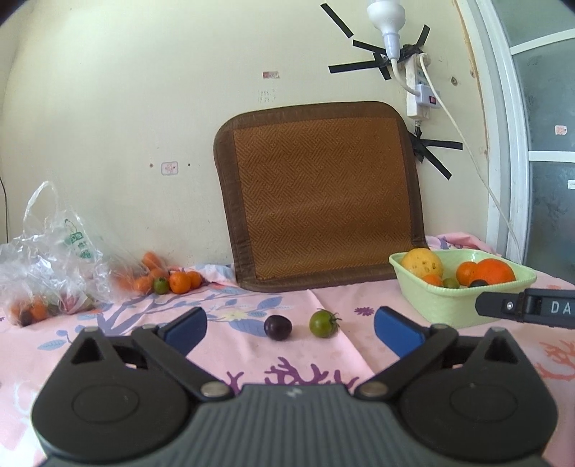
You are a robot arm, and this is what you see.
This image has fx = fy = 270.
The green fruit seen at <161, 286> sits 399 millimeters from the camera.
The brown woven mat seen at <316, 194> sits 478 millimeters from the camera.
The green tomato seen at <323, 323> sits 254 millimeters from the camera.
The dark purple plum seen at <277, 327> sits 256 millimeters from the camera.
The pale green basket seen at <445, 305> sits 232 millimeters from the camera.
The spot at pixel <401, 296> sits 348 millimeters from the camera.
